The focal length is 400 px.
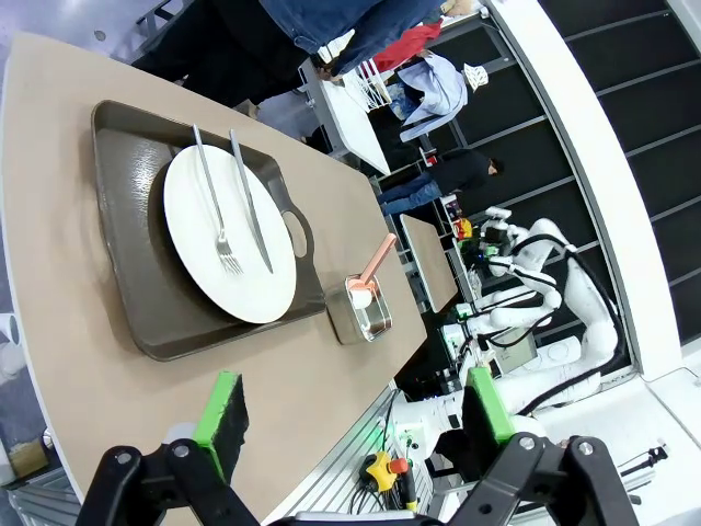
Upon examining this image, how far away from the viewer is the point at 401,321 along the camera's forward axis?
42.82 inches

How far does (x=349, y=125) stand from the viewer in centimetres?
148.4

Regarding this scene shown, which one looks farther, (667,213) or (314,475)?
(667,213)

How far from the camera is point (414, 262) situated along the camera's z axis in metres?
2.230

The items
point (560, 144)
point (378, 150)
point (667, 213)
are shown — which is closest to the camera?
point (378, 150)

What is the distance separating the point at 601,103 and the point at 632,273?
2.091m

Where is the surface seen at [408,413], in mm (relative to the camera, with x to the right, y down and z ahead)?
(176, 435, 1139)

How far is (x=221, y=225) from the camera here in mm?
492

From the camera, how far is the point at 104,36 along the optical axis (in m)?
1.397

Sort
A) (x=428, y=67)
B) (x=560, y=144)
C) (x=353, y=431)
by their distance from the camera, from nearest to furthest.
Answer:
(x=353, y=431) < (x=428, y=67) < (x=560, y=144)

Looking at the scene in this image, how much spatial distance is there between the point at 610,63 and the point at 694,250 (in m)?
2.535

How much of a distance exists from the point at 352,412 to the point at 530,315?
1831mm

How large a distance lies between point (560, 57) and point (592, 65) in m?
0.425

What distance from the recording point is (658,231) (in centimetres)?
374.1

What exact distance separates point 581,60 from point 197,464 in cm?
547.2

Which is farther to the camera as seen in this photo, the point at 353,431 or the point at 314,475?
the point at 353,431

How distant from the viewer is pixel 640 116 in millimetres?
3684

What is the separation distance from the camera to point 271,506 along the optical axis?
1.313 feet

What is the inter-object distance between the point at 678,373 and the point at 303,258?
16.545 ft

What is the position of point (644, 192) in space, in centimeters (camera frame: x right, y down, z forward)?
(352.5, -91.9, 378.2)

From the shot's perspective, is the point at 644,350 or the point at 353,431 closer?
the point at 353,431

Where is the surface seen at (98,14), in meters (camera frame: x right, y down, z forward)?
(-1.222, -1.235, 1.367)

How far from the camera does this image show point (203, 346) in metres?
0.383
